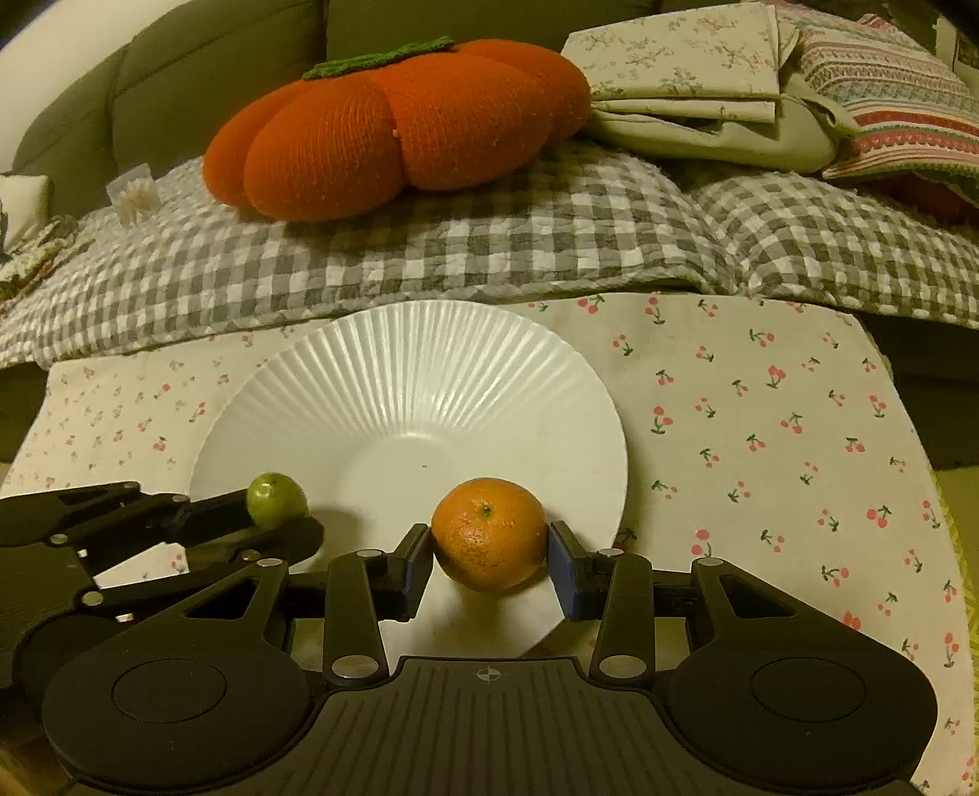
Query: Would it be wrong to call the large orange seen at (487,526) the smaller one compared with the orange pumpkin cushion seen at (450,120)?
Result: no
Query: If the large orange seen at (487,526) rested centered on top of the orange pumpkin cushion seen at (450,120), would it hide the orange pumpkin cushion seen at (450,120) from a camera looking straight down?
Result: no
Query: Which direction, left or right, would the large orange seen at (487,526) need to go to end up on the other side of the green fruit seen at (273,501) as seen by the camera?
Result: left
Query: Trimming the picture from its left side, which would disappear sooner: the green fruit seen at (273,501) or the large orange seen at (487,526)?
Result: the green fruit
